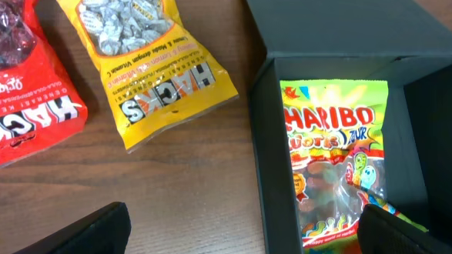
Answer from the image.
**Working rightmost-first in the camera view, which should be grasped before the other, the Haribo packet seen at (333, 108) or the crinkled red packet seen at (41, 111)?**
the Haribo packet

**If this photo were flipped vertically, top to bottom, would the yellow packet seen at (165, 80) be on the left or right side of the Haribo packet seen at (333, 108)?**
left

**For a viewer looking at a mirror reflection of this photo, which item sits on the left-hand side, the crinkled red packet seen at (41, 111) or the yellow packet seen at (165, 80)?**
the yellow packet

